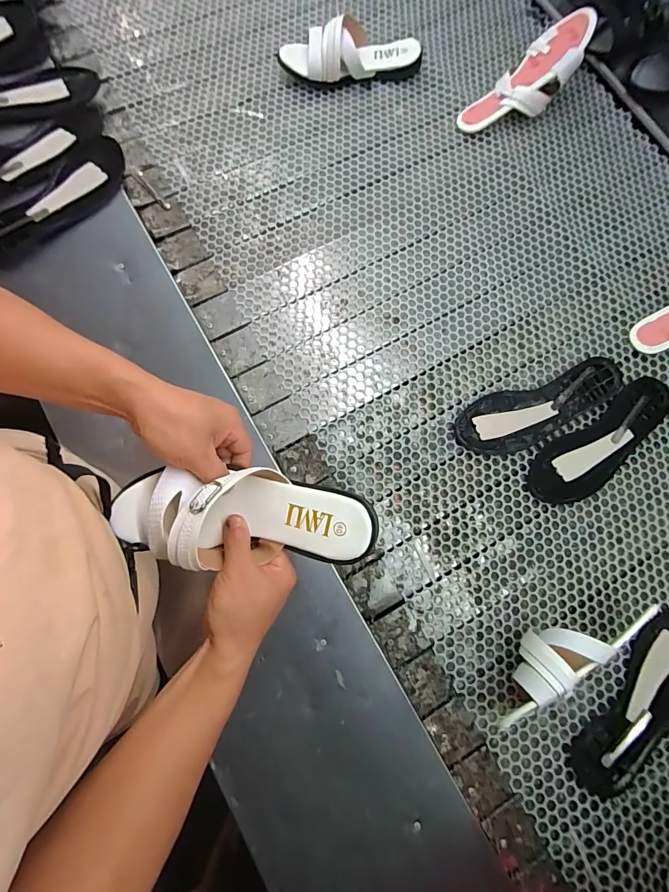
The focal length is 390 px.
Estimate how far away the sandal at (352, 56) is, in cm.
67.1
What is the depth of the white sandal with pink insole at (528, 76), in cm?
66.3
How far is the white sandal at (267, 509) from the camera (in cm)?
35.1
